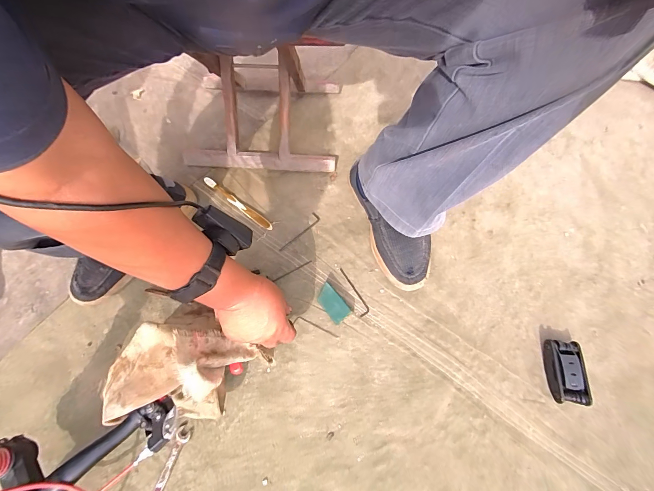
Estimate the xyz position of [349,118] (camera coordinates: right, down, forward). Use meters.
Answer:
(0.051, -0.293, 0.725)

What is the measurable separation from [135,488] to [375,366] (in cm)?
37.4

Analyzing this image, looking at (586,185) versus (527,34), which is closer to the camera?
(527,34)

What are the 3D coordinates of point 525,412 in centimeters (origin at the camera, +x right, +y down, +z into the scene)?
(28.4, 23.9, 44.9)

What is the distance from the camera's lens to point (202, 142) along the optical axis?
705mm

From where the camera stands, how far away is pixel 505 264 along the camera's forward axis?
557 millimetres

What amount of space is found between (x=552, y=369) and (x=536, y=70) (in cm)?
40.6

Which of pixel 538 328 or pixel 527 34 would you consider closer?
pixel 527 34

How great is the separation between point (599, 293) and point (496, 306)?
0.540 feet

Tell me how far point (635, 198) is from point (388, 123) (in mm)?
498

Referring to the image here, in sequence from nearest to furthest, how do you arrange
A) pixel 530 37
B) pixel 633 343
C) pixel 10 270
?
pixel 530 37 → pixel 633 343 → pixel 10 270

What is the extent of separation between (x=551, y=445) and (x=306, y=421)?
337mm

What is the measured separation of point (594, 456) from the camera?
1.378 ft

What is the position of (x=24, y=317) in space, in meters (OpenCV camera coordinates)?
(-0.538, 0.128, 0.557)

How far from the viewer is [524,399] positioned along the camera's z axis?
45.6cm

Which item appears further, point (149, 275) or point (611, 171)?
point (611, 171)

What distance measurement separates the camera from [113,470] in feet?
1.463

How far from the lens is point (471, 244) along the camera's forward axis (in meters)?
0.582

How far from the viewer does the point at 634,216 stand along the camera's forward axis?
0.576 metres

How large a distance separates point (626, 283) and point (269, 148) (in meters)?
0.709

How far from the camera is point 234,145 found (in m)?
0.639

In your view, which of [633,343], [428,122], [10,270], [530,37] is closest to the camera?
[530,37]

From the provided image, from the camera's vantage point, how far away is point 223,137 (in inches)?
27.58
